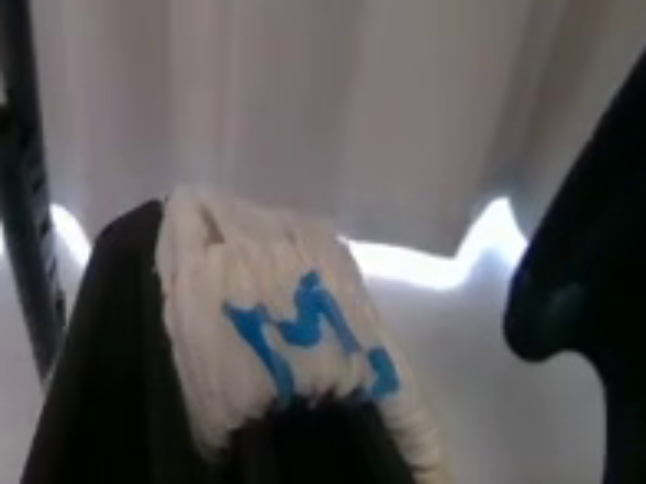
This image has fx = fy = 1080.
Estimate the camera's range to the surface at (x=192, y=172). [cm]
Around 132.5 cm.

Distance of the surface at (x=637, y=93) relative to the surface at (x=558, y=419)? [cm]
approx 67.3 cm

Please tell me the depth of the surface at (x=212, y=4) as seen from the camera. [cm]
Roughly 115.8 cm from the viewpoint.

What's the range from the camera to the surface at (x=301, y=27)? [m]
About 1.159 m.

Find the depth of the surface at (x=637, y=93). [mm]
Somewhere near 767 mm.

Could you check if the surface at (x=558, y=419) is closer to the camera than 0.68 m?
no

